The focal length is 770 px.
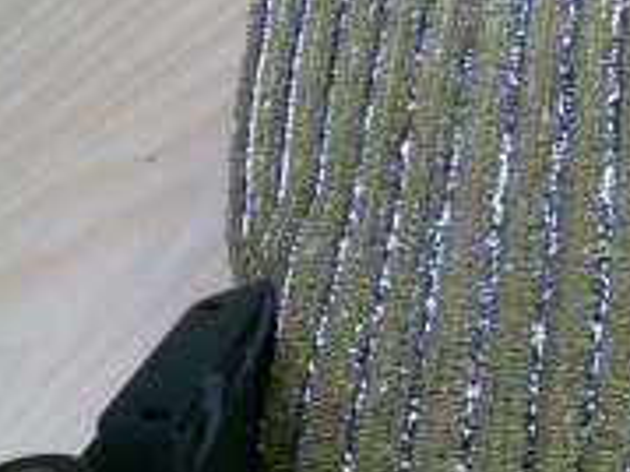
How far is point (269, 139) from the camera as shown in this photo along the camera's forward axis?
4.21 inches

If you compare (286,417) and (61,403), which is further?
(61,403)

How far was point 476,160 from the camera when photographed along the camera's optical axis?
0.306 ft

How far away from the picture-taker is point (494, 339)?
0.086 m

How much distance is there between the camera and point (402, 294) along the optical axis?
0.091m

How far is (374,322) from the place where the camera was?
9.1 cm

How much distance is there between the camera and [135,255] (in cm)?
19.4

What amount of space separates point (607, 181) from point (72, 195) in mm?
150

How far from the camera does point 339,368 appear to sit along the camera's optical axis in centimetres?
9.0

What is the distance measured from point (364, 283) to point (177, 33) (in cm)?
14.7

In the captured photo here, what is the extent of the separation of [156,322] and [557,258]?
0.394 feet

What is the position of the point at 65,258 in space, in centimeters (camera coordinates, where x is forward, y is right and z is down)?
(19.8, -6.0, 0.6)

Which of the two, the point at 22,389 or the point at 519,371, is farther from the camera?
the point at 22,389

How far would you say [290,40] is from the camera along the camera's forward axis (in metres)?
0.109

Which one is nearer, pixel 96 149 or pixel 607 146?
pixel 607 146

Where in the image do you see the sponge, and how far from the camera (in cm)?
[512,318], 8.6 cm

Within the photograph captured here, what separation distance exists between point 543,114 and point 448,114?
1.2cm

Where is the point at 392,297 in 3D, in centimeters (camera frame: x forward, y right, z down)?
(9.1, 0.9, 0.7)
